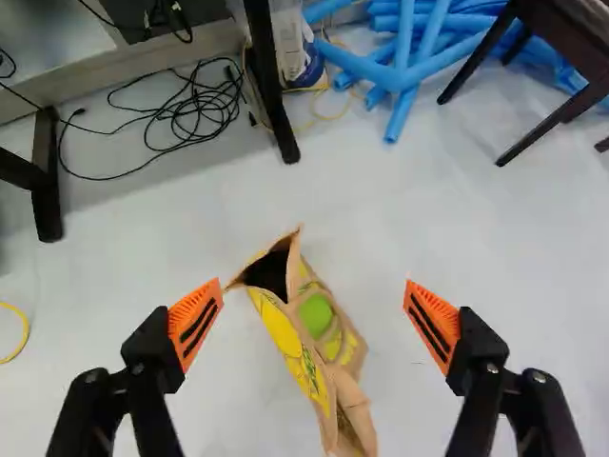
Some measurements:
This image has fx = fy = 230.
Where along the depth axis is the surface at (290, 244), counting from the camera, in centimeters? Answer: Approx. 48.4 cm.
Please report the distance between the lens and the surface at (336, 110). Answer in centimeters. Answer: Approx. 92.7 cm.
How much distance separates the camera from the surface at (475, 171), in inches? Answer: Approx. 34.2 in.
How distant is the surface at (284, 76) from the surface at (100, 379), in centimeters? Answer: Approx. 102.5 cm.
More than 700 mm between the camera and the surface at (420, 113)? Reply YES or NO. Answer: YES.
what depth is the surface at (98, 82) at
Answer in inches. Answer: Approx. 35.6 in.
